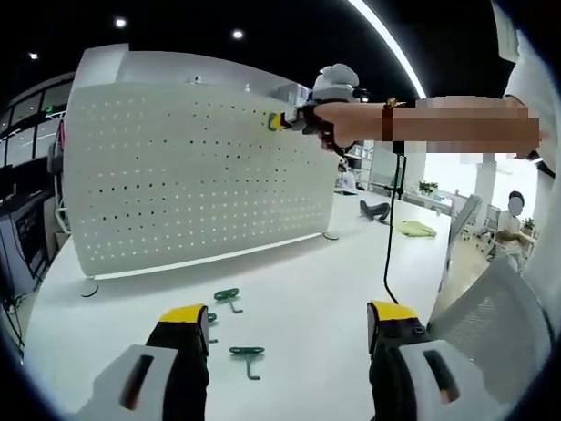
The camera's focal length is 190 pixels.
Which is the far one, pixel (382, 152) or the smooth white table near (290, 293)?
Pixel (382, 152).
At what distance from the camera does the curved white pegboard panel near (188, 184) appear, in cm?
Around 33.9 cm.
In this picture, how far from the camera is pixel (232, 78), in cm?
Around 241.6 cm.
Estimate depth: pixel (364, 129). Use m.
Around 0.224 m.
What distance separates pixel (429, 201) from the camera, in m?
Around 2.519 m.
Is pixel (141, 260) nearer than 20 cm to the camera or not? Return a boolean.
False
